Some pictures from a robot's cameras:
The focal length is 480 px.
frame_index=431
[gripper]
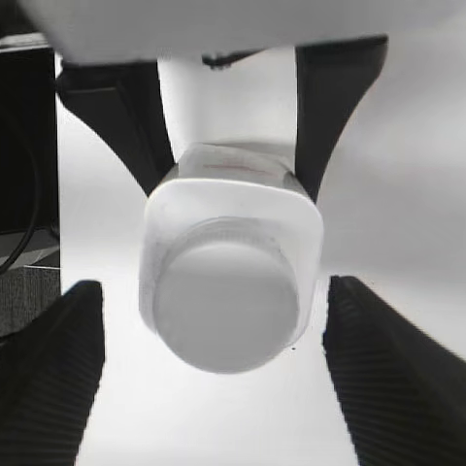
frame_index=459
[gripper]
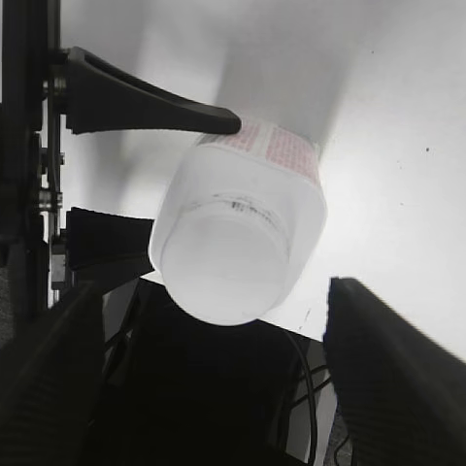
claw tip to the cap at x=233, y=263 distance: 1 inch.
